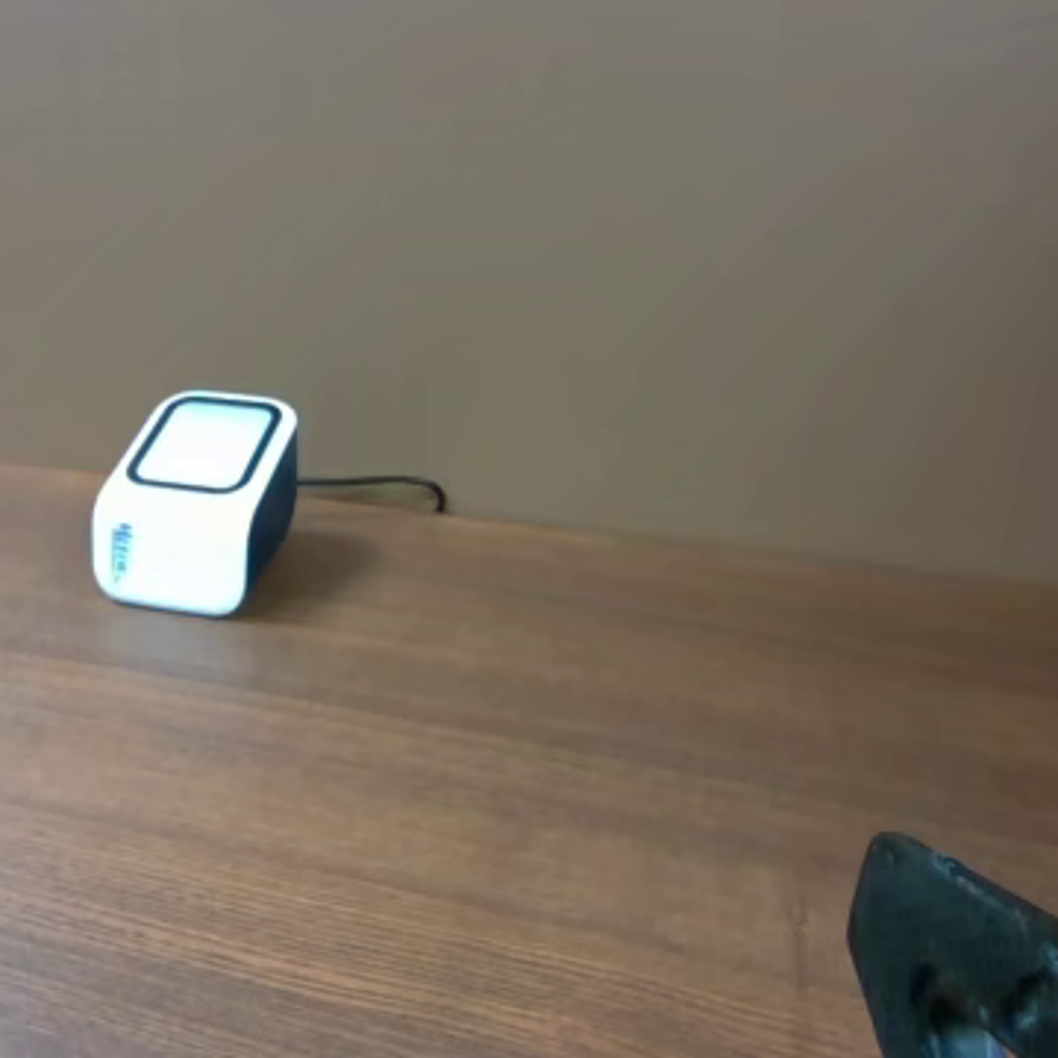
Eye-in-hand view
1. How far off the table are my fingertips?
~189 mm
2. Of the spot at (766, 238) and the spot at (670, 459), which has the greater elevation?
the spot at (766, 238)
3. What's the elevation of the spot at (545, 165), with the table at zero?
~222 mm
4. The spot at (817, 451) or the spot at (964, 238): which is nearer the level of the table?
the spot at (817, 451)
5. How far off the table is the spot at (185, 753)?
~0 mm
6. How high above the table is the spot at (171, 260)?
~155 mm
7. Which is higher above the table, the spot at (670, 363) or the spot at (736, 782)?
the spot at (670, 363)
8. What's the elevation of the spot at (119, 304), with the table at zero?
~123 mm
